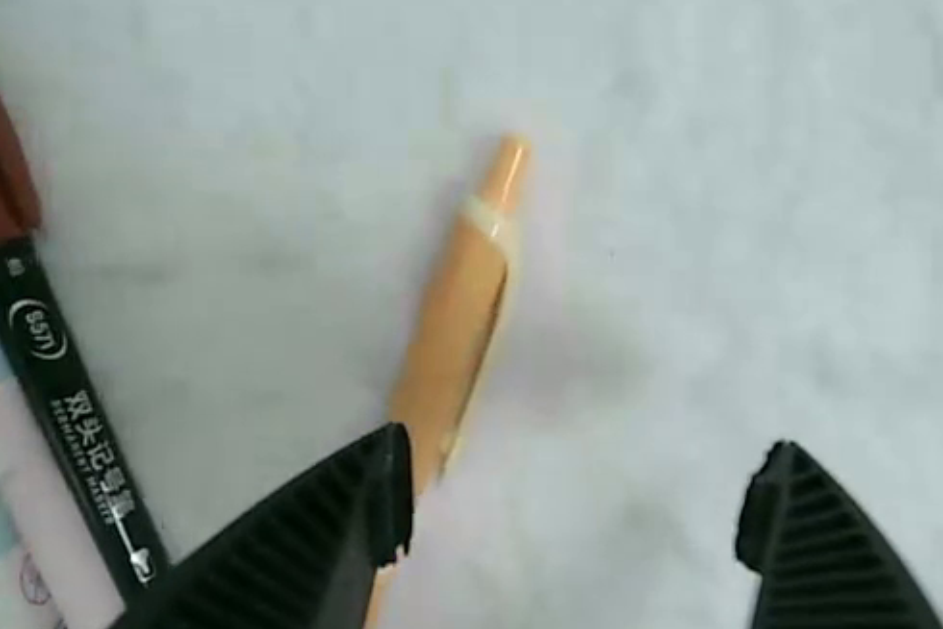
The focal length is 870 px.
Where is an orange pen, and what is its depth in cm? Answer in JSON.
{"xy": [457, 316], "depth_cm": 15.9}
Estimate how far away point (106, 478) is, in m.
0.170
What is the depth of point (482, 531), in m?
0.169
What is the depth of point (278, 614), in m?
0.097
